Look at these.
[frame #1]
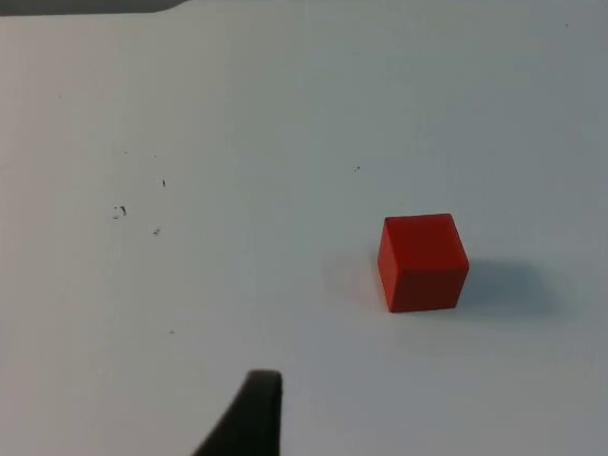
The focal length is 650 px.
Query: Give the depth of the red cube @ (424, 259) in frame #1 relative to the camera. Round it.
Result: 0.44 metres
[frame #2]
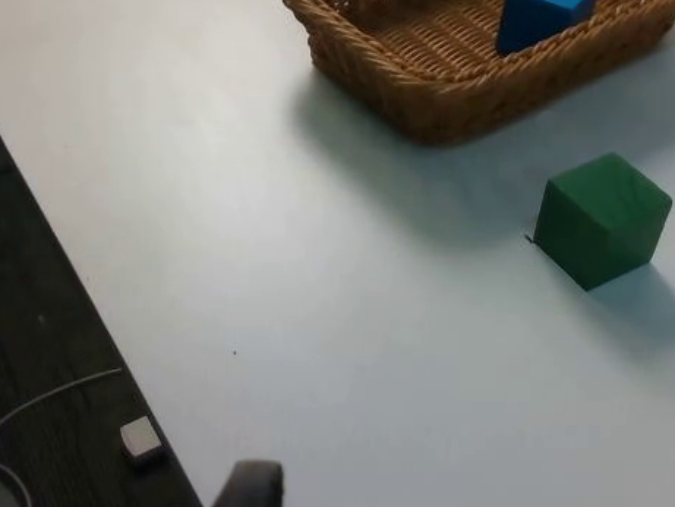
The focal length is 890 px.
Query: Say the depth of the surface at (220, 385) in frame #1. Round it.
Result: 0.43 metres
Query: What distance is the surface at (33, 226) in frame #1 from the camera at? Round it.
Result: 0.52 metres
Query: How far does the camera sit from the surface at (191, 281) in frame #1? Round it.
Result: 0.49 metres
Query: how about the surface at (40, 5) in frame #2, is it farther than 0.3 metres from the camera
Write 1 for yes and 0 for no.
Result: 1
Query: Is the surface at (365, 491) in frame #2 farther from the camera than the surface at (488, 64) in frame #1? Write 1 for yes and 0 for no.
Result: 0
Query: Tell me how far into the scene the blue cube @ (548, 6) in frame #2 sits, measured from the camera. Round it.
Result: 0.62 metres
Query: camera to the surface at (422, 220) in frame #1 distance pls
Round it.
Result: 0.46 metres
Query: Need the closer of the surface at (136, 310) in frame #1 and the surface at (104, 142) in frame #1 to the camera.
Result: the surface at (136, 310) in frame #1
